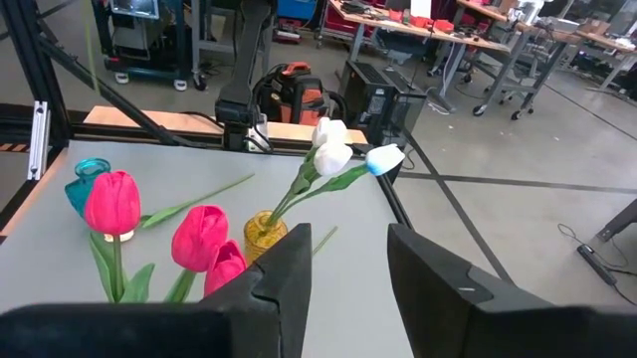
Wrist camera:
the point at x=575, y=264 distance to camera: 2.0 m.
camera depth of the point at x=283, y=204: 0.5 m.
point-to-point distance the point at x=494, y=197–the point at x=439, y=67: 2.1 m.
